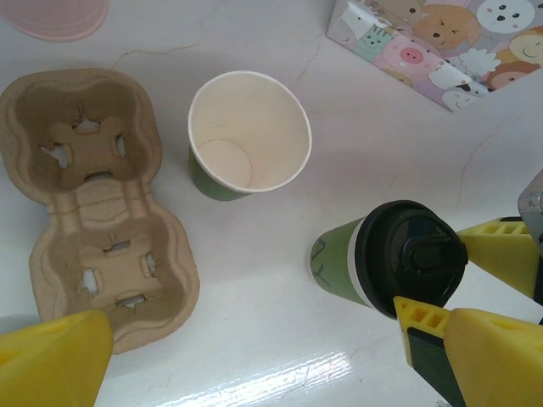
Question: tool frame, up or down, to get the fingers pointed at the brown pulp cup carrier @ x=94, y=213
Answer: Down

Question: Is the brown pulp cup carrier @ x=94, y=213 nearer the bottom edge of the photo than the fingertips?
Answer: No

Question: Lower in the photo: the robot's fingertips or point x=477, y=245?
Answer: The robot's fingertips

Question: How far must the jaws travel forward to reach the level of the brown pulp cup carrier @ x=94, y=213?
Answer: 14.3 cm

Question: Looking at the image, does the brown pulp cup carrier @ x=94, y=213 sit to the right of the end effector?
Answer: No

